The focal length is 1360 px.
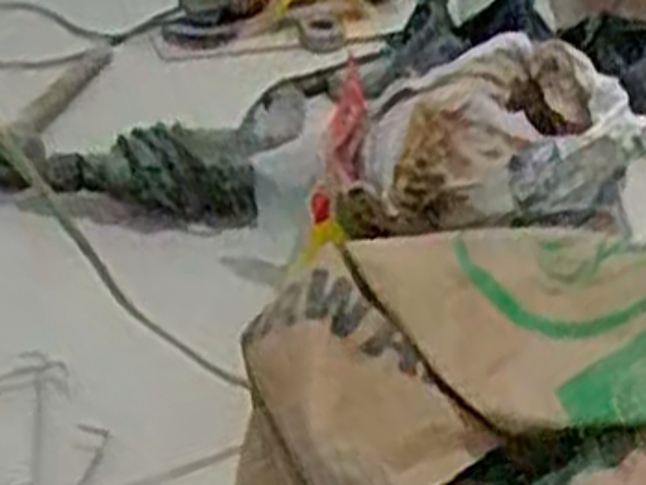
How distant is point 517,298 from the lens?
0.962 metres

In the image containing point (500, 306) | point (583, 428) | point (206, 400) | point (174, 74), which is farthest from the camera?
point (174, 74)

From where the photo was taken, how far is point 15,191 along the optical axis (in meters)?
1.427

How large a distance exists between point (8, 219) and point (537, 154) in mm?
555

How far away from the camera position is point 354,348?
36.61 inches

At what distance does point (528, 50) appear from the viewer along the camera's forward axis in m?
1.187

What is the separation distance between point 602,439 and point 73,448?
50.2 centimetres

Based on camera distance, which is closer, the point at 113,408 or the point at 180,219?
the point at 113,408

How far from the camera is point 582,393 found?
2.894 ft

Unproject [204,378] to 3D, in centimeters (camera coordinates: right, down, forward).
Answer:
(-10.1, 11.6, 117.2)

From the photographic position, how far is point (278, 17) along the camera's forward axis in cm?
167.9

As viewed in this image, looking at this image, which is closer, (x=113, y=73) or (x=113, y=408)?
(x=113, y=408)

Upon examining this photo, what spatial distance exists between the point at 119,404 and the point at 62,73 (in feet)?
1.939

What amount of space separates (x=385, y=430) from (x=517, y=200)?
254 millimetres

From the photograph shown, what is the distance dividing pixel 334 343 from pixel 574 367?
16.5 cm

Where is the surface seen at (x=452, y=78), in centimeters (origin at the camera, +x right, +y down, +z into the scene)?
(10.9, -13.8, 114.9)

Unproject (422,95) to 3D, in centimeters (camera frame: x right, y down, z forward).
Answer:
(8.2, -12.0, 111.7)

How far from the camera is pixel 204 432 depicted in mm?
1141

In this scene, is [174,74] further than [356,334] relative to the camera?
Yes

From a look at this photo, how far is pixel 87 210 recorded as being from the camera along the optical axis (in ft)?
4.614

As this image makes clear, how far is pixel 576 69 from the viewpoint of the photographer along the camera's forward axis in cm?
121.3

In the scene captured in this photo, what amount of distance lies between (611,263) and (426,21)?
0.515 metres

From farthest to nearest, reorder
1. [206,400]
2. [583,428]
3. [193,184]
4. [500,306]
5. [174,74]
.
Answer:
[174,74]
[193,184]
[206,400]
[500,306]
[583,428]
